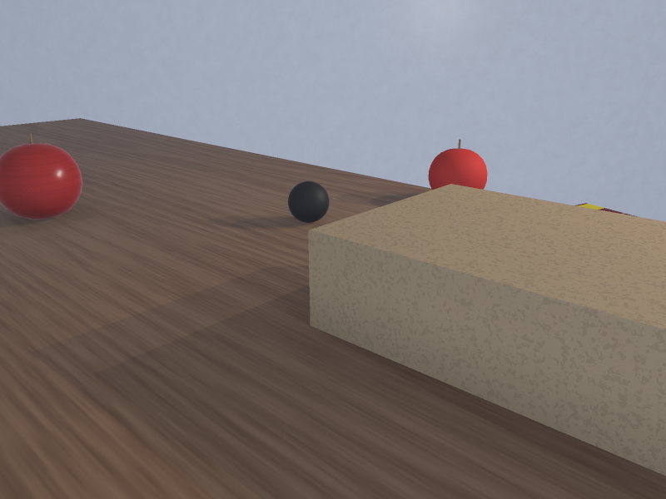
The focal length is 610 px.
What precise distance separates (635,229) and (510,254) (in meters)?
0.093

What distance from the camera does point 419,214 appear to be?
38.4 cm

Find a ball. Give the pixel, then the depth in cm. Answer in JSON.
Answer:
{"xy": [308, 201], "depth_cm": 56.4}

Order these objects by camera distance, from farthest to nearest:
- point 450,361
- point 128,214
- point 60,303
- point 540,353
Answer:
1. point 128,214
2. point 60,303
3. point 450,361
4. point 540,353

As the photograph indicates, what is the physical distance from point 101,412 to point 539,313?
8.30 inches

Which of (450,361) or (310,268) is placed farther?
(310,268)

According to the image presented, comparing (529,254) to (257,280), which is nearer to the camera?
(529,254)

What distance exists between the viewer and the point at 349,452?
0.868 feet

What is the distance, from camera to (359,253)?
33.4cm

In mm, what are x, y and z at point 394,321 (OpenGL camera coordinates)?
(33, -39, -329)

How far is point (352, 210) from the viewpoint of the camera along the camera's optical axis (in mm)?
626

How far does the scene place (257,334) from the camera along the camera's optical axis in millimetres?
369

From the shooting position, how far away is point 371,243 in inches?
13.11

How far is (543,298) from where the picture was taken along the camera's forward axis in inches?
10.43

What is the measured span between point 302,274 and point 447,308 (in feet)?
0.583

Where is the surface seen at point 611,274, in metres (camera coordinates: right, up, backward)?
(0.132, -0.012, -0.287)

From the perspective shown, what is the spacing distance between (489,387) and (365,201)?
15.15 inches

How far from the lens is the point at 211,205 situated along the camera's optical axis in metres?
0.649
